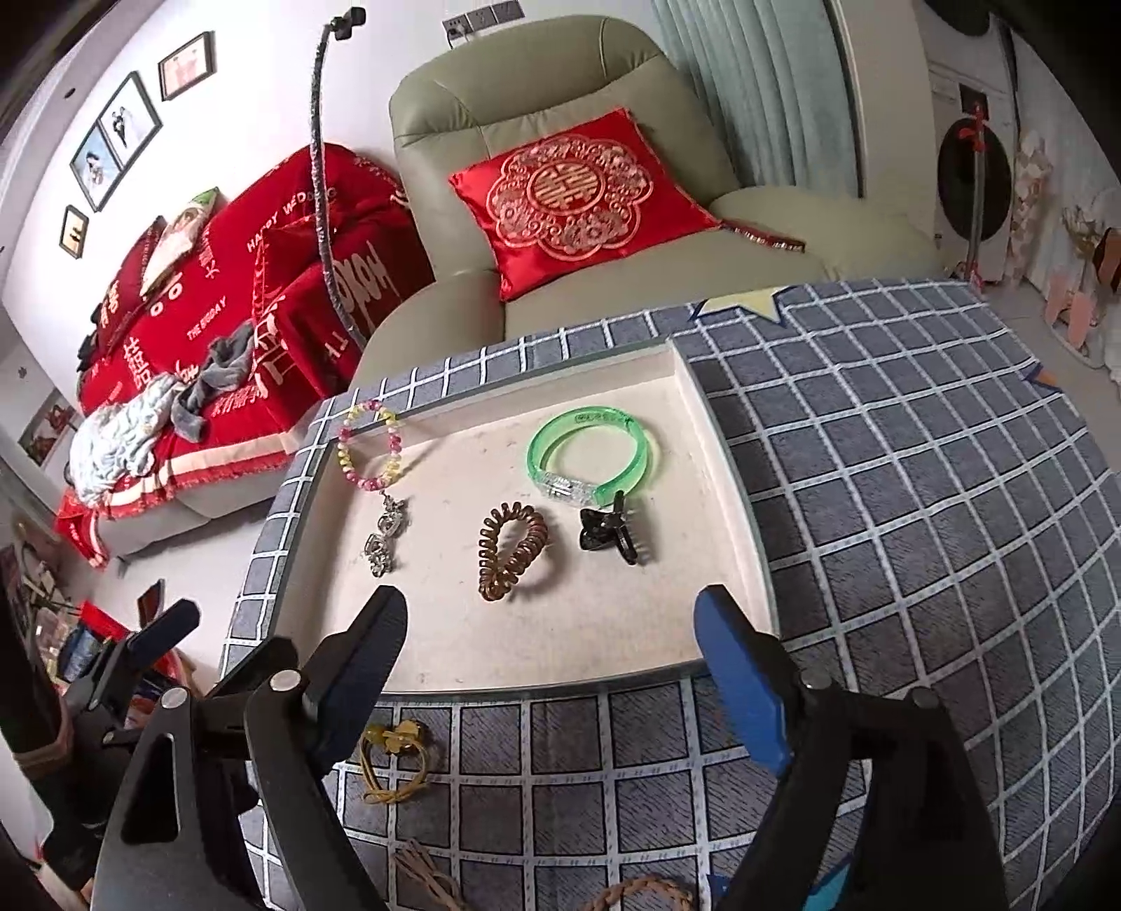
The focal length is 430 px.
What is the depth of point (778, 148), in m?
0.663
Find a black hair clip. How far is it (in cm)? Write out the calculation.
Pixel: (604, 530)
Opposite edges: (578, 538), (627, 527)
Span in the image = √((627 − 578)² + (538 − 527)²) = 50 px
Real span ≈ 2.8 cm
Distance from the camera = focal length × real span ÷ span in the image = 430 × 2.8 ÷ 50 = 24.1 cm
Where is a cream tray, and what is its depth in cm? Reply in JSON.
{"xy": [581, 618], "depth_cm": 21.1}
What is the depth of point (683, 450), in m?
0.256
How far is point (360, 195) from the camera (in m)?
1.054
